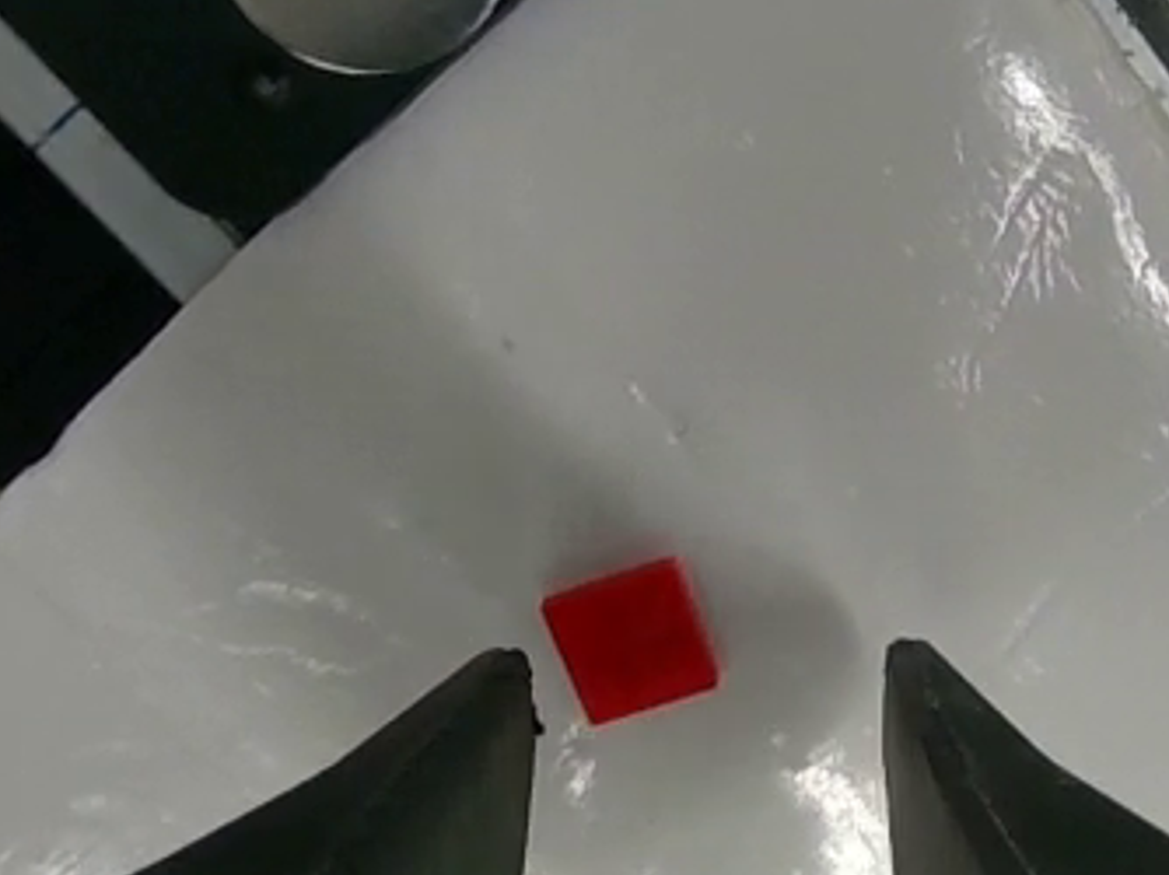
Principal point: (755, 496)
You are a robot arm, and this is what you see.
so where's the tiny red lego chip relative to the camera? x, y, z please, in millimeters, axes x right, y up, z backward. [-14, -15, -158]
